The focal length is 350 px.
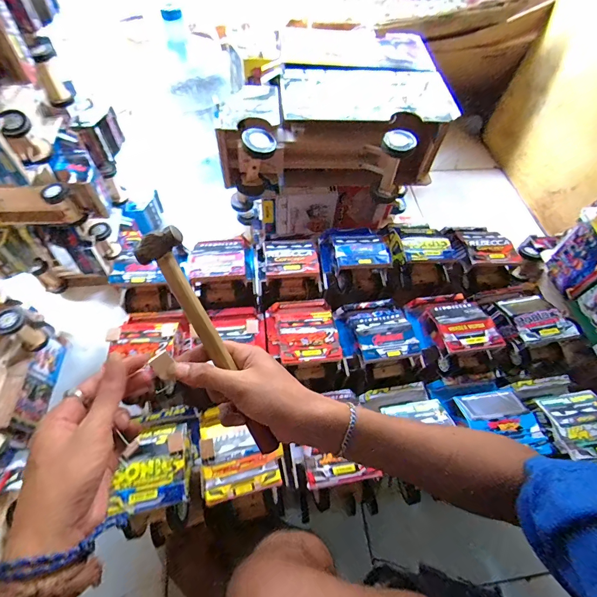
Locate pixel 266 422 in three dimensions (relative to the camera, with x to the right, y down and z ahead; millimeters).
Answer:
(-29, 112, 317)

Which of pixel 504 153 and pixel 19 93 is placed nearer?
pixel 19 93

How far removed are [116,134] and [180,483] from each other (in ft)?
2.560

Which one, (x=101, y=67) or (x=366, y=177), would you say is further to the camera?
(x=101, y=67)

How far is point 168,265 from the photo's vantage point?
33.3 centimetres

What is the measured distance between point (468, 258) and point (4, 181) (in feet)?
2.800

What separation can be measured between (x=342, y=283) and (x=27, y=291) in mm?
814

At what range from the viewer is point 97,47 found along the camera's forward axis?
1614 millimetres

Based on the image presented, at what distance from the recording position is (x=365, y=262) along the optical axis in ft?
2.147

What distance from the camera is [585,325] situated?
680 mm

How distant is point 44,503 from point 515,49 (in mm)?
1551

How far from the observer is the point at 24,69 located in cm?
53.6

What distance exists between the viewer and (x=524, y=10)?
107.3cm

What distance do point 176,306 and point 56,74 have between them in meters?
1.508

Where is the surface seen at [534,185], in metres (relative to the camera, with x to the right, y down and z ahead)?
(0.763, -0.364, 1.138)

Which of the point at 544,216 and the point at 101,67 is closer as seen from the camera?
the point at 544,216

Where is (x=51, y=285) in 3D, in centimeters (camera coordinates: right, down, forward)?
(-64.8, -3.5, 92.0)

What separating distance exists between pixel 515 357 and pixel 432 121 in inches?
18.35

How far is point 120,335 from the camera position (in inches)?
22.73

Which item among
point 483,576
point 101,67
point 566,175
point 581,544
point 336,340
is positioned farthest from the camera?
point 101,67

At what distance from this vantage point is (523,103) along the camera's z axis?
113.7cm

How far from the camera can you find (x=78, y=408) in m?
0.300

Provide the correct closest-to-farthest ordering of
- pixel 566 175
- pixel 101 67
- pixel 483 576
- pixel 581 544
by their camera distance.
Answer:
1. pixel 581 544
2. pixel 483 576
3. pixel 566 175
4. pixel 101 67
